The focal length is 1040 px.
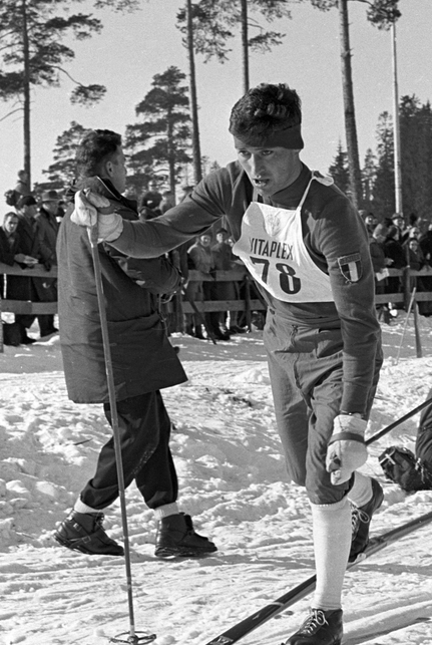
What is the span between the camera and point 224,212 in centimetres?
427

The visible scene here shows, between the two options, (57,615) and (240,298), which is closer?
(57,615)

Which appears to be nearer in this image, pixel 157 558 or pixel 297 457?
pixel 297 457

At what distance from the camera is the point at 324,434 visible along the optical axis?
3967 millimetres

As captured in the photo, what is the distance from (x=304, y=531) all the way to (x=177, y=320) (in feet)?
25.3

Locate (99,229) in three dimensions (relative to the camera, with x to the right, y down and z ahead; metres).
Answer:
(-0.47, -0.38, 4.29)

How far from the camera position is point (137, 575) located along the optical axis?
532cm

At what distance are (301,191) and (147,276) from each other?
5.86ft

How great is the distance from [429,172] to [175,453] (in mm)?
71227

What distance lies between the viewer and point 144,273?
18.3 ft

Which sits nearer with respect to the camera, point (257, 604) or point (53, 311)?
point (257, 604)

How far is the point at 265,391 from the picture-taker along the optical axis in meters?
10.3

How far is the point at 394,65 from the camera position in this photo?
97.3 ft

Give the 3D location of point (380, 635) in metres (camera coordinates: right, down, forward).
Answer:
(0.65, 1.24, 4.10)

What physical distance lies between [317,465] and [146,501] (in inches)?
74.4

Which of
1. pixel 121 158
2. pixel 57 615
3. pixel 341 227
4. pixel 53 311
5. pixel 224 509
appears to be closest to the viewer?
pixel 341 227

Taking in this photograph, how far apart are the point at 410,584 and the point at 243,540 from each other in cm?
149

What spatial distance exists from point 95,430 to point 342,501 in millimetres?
3803

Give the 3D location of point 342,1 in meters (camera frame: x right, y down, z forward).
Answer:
(2.80, -7.10, 23.03)

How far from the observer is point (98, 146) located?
17.6 feet

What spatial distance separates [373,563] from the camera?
5577mm

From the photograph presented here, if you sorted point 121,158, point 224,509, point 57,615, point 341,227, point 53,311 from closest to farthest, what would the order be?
point 341,227 → point 57,615 → point 121,158 → point 224,509 → point 53,311

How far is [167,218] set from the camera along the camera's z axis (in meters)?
4.31
